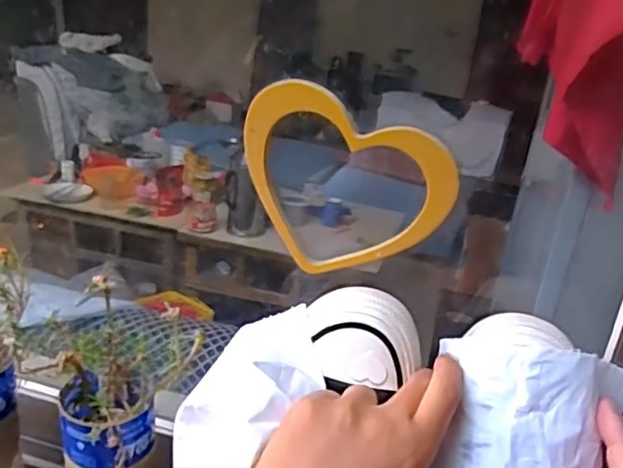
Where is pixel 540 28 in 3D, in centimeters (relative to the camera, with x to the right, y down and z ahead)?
(35.6, -31.7, 94.7)

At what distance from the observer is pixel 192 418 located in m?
0.35

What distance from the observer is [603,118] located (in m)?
0.49

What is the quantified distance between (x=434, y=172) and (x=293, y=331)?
0.432ft

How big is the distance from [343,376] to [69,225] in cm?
265.9

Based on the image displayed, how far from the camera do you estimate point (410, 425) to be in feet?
1.02

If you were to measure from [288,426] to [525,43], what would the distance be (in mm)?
850

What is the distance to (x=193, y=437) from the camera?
0.35 metres

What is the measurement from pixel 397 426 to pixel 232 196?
2.21m

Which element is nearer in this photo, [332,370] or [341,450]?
[341,450]

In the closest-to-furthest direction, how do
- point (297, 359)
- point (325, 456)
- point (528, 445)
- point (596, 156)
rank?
point (325, 456) → point (528, 445) → point (297, 359) → point (596, 156)

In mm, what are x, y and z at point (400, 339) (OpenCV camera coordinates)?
(55, 66, 372)

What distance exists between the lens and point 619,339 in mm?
369

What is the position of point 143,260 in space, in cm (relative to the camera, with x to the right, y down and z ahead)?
(-73.9, 12.3, 274.7)

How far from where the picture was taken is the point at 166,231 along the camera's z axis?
8.938ft

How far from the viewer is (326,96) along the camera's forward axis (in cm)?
38.0

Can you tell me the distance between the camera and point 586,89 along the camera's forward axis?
484mm

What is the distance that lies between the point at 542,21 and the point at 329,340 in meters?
0.77

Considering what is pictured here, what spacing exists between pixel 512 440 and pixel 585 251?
280mm

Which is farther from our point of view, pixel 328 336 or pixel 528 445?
pixel 328 336

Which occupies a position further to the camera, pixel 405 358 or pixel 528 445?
pixel 405 358

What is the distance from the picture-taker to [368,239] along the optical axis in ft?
9.61

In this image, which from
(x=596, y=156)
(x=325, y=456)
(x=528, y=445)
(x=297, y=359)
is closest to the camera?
(x=325, y=456)
